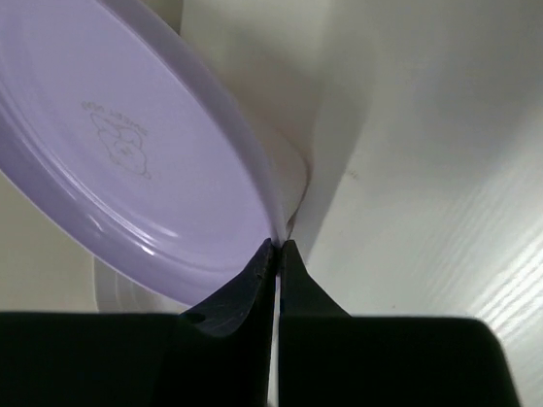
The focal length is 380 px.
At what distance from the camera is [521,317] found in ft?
0.732

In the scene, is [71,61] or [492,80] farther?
[492,80]

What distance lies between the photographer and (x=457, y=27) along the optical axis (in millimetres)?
224

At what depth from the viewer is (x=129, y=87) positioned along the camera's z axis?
14.7cm

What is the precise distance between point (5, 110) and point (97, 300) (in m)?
0.684

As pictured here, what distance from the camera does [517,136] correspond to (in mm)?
208

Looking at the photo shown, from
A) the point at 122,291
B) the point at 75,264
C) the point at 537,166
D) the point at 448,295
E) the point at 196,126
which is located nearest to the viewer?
the point at 196,126

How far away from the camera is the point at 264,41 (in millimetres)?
382

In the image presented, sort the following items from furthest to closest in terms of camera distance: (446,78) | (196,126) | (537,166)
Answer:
(446,78), (537,166), (196,126)

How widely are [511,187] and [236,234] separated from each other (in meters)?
0.164

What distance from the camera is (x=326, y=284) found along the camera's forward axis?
369 mm

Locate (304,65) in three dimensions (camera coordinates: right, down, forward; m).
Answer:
(0.030, -0.124, 0.340)

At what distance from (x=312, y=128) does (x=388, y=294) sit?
160 mm

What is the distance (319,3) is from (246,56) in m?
0.120

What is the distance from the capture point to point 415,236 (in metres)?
0.276

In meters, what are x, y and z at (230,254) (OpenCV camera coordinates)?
(-0.020, 0.025, 0.188)

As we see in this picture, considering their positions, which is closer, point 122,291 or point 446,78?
point 446,78

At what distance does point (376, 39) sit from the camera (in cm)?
27.3

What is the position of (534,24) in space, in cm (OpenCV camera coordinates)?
(14.0, -9.5, 19.1)

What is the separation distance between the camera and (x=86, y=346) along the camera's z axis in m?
0.033

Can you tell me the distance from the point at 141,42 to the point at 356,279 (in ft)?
0.928

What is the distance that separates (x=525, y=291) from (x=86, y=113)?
0.259 m

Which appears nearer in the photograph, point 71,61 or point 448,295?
point 71,61
